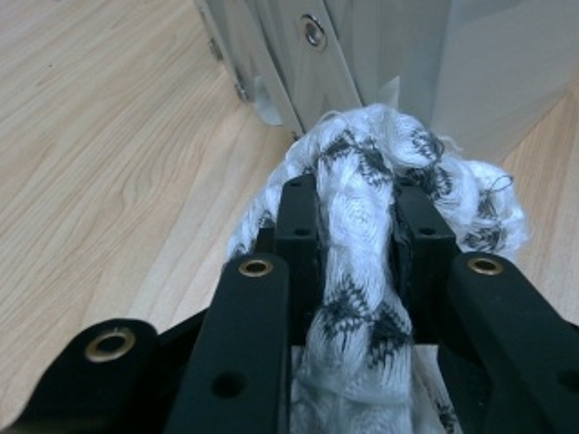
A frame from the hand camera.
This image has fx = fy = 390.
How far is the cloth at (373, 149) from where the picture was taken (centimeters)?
9.5 centimeters
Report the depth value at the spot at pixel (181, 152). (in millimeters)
225 millimeters
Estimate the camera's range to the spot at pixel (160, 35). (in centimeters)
30.7 centimeters
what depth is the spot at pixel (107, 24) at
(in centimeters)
33.1 centimeters
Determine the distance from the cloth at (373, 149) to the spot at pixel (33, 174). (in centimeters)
21.7 centimeters
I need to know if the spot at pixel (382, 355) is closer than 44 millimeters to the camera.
No
